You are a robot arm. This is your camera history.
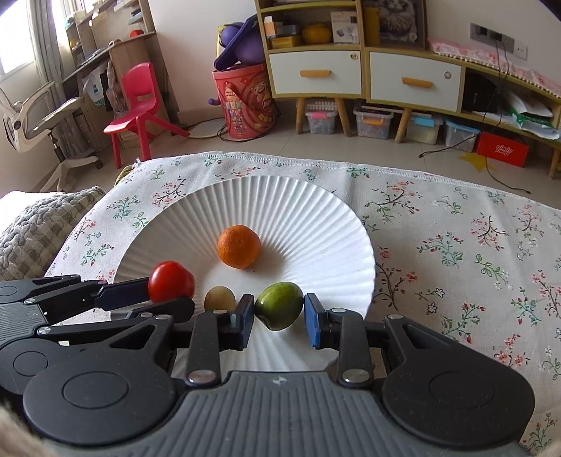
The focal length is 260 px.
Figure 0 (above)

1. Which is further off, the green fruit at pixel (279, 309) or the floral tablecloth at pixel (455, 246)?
It's the floral tablecloth.
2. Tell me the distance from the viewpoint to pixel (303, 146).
About 103.3 centimeters from the camera.
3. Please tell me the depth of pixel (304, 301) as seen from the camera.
The camera is 14.2 centimeters from pixel (304, 301).
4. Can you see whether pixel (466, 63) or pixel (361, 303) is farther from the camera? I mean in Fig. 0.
Probably pixel (466, 63).
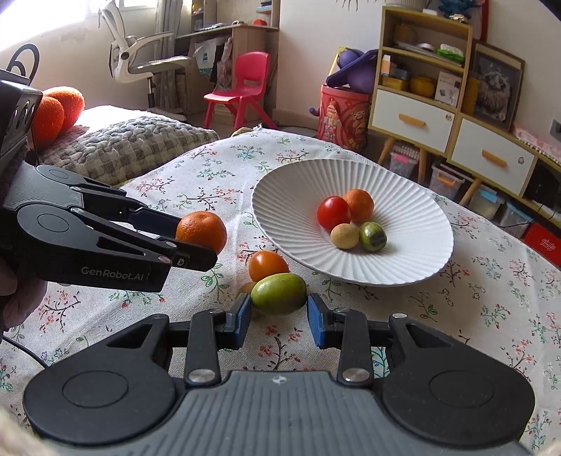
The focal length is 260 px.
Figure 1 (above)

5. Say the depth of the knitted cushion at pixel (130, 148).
Close to 36.8 centimeters.
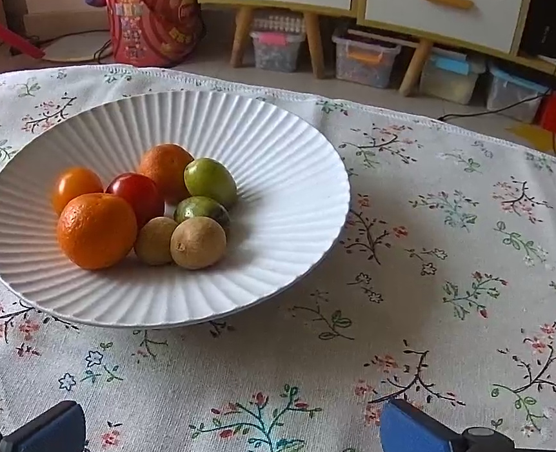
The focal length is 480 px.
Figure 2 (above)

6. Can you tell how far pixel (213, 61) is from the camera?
Roughly 125.2 centimeters from the viewpoint.
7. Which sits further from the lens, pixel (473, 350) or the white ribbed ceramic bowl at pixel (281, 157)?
That's the white ribbed ceramic bowl at pixel (281, 157).
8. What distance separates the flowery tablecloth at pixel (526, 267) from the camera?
Depth: 29.1 centimeters.
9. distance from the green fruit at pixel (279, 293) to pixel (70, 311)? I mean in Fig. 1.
Best guess: 19.2 centimeters.
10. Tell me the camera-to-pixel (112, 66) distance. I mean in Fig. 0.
I'd say 100.2 centimeters.
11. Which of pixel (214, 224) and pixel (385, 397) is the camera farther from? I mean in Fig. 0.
pixel (214, 224)
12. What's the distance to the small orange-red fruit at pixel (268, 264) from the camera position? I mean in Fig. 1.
About 20.4 centimeters from the camera.
